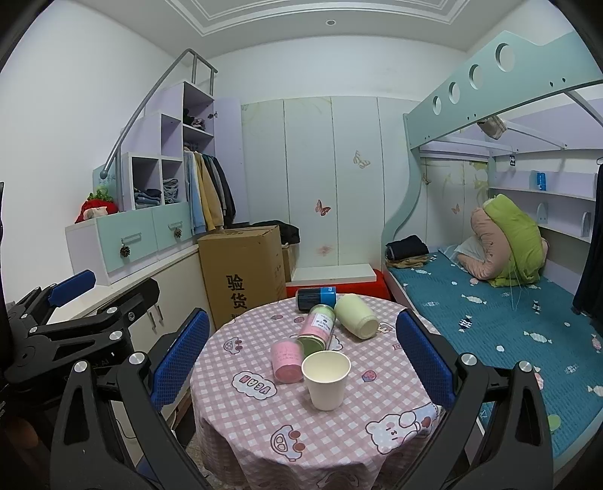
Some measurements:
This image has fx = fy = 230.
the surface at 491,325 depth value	2.5 ft
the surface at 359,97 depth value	5.3 ft
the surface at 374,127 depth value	5.4 ft
